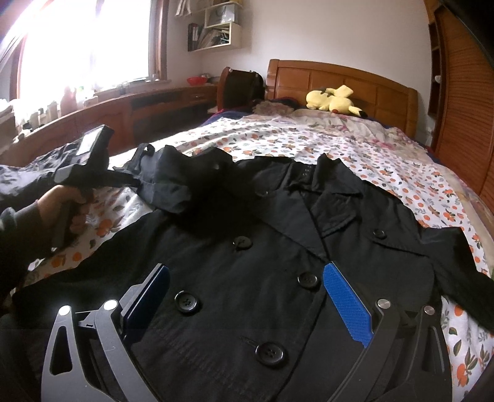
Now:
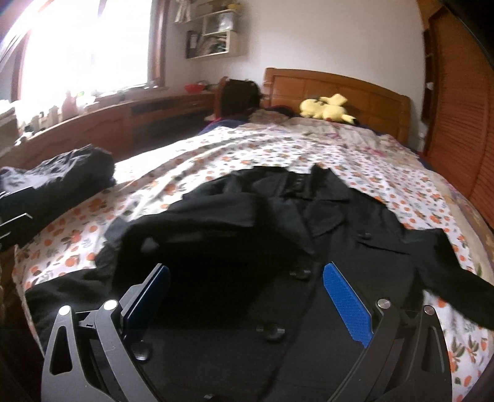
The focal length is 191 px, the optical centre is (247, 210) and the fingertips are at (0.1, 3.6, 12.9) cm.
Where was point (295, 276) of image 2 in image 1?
[303, 283]
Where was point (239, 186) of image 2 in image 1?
[241, 177]
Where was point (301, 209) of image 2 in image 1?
[309, 203]
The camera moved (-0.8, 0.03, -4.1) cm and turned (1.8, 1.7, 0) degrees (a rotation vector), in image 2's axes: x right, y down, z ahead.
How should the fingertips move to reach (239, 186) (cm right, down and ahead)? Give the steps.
In image 1: (241, 177)
Lens distortion: small
Without the rotation = (241, 177) rotated by (-1.8, -1.7, 0) degrees = (235, 183)
Disparity in x = 235 - 239 = -4 px, too small to triangulate
Depth: about 34.6 cm
Right of the camera = (x - centre x) * depth / focal length = (239 - 247) * 34.6 / 191 = -1.4 cm
Down from the camera = (y - centre y) * depth / focal length = (186 - 210) * 34.6 / 191 = -4.3 cm
Offset = (right, down, depth) - fingertips = (-1.4, -4.3, 34.6) - (0.1, 3.6, 12.9) = (-1.5, -7.9, 21.7) cm
Between the fingers? no
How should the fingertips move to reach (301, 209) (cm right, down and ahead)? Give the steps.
In image 1: (309, 203)
Lens distortion: small
Without the rotation = (309, 203) rotated by (-1.8, -1.7, 0) degrees = (303, 209)
Disparity in x = 303 - 301 = 2 px, too small to triangulate
Depth: about 36.6 cm
Right of the camera: about 10.8 cm
Down from the camera: about -0.2 cm
Offset = (right, down, depth) - fingertips = (10.8, -0.2, 36.6) - (0.1, 3.6, 12.9) = (10.7, -3.8, 23.7) cm
Between the fingers? no
